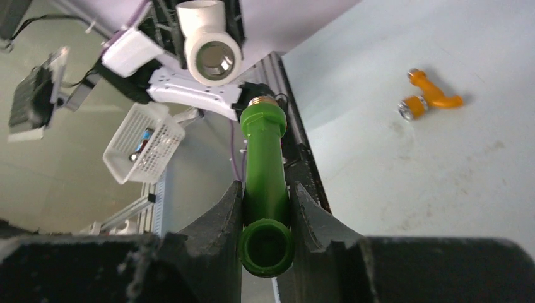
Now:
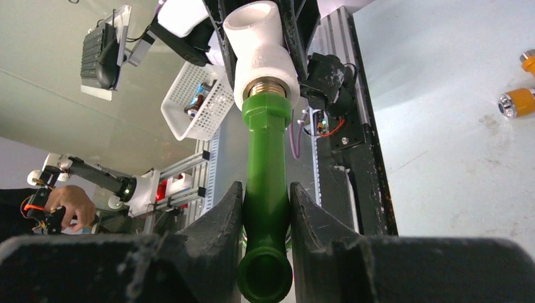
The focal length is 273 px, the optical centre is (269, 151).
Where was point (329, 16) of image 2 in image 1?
[262, 60]
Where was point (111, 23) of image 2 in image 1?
[46, 67]
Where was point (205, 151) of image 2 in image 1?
[151, 194]
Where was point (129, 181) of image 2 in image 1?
hidden
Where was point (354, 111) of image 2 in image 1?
[290, 134]
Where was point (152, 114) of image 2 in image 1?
[94, 169]
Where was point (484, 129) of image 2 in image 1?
[393, 133]
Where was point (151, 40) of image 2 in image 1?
[91, 85]
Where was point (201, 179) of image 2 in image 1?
[147, 224]
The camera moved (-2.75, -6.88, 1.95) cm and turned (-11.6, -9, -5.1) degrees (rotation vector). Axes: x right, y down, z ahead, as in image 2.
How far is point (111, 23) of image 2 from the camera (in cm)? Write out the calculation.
Match in image 1: (46, 67)
Lens distortion: small
Without the rotation = (46, 67) rotated by (11.6, 9, 5.1) degrees = (104, -3)
Disparity in y = -3 - 23 = -26 px
Pixels from centre = -3 - 151 = -154 px
Depth = (focal length * move down - pixels from centre * move ahead) / disparity = (273 * (-6.88) - (-154) * 1.95) / (-26) = (-1878.24 - (-300.3)) / (-26) = -1577.94 / (-26) = 60.7 cm
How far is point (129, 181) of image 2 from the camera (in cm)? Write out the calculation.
Match in image 1: hidden, so can't triangulate
Depth by eye ≈ 94.7 cm
